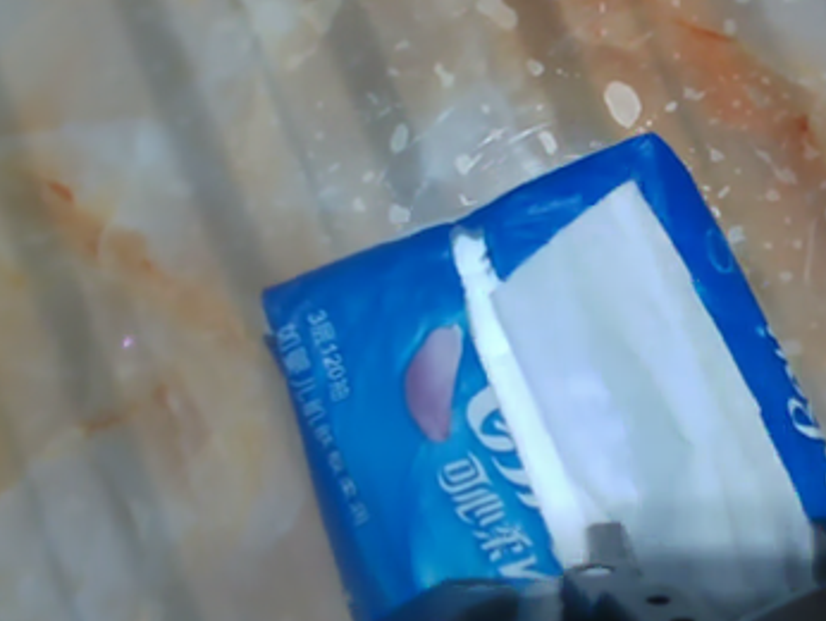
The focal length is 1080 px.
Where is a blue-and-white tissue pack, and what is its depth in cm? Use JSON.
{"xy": [543, 388], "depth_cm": 19.8}
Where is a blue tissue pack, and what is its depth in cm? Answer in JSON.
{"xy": [421, 481], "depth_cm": 19.6}
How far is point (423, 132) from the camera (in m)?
0.265
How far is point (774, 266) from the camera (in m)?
0.259
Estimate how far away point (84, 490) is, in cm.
25.9
